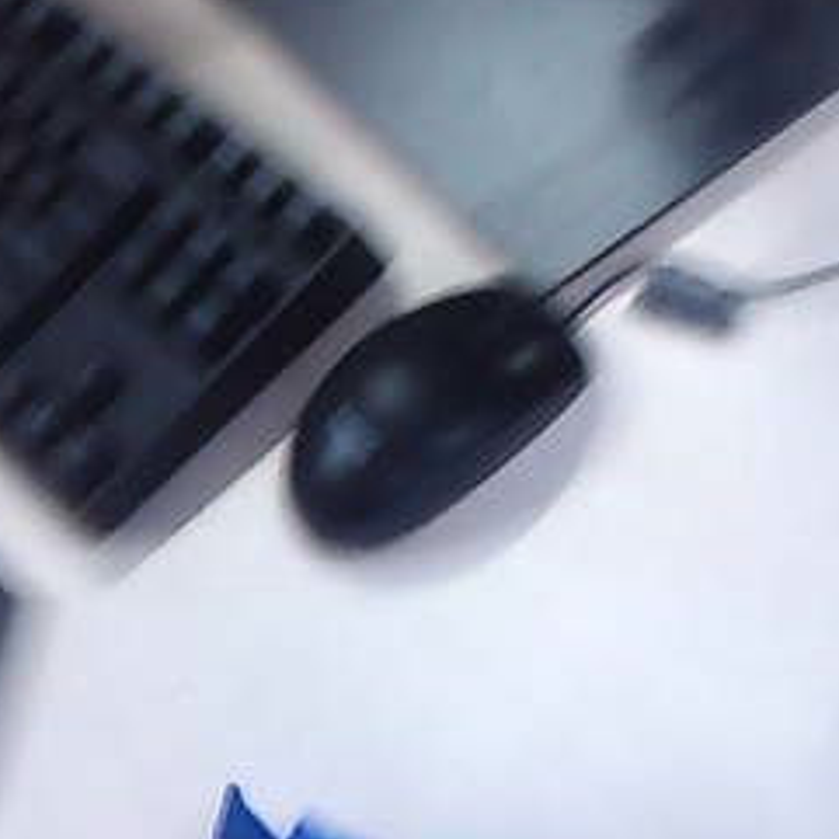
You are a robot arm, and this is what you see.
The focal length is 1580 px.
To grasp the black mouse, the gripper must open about 6.2 cm.
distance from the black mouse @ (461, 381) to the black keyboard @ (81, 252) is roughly 14.8 cm
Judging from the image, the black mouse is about 10.4 cm long.
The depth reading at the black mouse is 51.6 cm.
